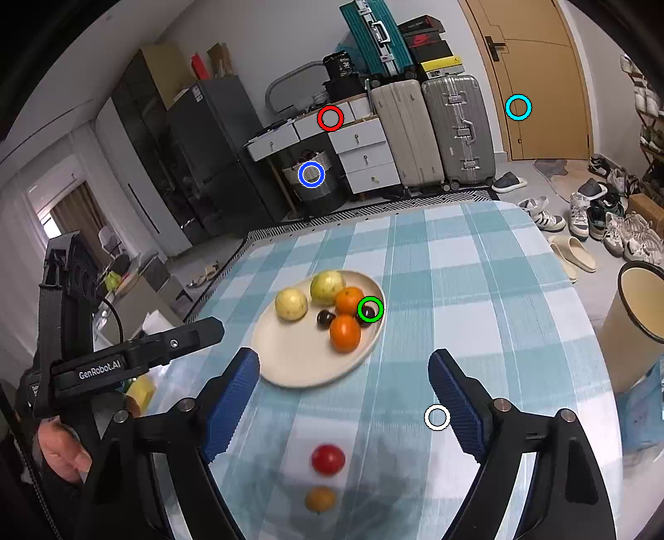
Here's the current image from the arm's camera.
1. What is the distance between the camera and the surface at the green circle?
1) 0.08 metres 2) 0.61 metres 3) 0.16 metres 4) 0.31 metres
4
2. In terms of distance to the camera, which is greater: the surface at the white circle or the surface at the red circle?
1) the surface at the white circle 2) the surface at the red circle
2
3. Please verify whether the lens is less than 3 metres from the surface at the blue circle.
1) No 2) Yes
2
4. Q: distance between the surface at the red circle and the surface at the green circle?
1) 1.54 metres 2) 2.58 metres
1
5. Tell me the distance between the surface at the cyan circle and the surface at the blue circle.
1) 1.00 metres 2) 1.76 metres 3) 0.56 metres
2
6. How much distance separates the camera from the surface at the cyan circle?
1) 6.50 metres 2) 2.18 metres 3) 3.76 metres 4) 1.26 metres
4
